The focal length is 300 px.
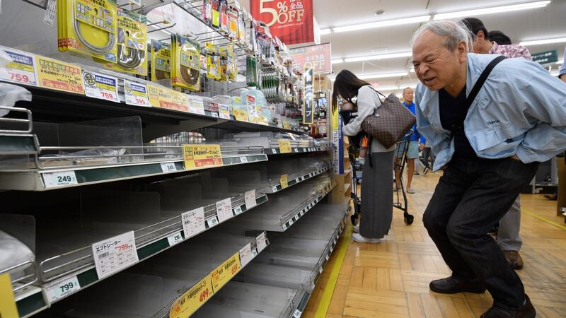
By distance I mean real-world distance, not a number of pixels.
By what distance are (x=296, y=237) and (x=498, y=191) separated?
55.6 inches

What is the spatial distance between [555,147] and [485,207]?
0.39m

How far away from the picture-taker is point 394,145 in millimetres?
2654

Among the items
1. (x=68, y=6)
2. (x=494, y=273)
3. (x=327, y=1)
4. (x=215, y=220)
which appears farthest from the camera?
(x=327, y=1)

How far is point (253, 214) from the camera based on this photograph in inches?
69.2

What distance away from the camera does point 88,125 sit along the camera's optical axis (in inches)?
37.5

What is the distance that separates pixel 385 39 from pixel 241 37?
7.97 m

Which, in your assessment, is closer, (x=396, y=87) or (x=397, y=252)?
(x=397, y=252)

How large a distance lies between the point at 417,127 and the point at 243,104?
3.92ft

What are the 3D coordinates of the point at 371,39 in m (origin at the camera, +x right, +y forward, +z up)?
(2.51, 8.43, 3.39)

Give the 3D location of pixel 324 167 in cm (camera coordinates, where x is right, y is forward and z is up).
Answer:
(42, 299, -8)

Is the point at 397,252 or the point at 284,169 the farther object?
the point at 397,252

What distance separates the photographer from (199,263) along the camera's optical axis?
124 cm

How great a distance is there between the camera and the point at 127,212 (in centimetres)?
100

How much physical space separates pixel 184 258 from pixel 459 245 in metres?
1.34

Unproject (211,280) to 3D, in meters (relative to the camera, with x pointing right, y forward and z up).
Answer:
(-0.25, 1.03, -0.42)

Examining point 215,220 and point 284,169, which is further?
point 284,169

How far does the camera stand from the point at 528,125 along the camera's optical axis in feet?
4.47

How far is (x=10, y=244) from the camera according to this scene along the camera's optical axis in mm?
510

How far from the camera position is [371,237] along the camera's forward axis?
286cm

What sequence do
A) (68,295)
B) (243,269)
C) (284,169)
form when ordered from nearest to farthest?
(68,295) → (243,269) → (284,169)

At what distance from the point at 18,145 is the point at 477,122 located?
170cm

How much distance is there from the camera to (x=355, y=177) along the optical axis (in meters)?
3.07
